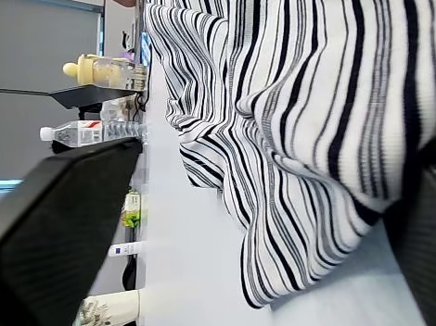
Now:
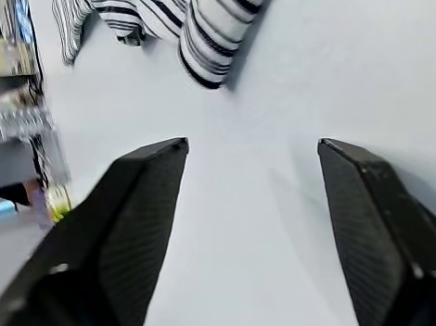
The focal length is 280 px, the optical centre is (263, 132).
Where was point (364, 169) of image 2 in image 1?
on the gripper
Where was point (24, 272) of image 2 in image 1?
on the gripper
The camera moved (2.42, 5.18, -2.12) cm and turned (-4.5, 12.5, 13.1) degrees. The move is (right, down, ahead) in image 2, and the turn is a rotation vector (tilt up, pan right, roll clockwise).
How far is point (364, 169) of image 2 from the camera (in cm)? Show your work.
In image 1: it moves with the camera, so can't triangulate
Depth ~ 6.7 cm
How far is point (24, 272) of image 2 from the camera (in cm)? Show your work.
In image 1: it moves with the camera, so can't triangulate
Depth ~ 5.0 cm
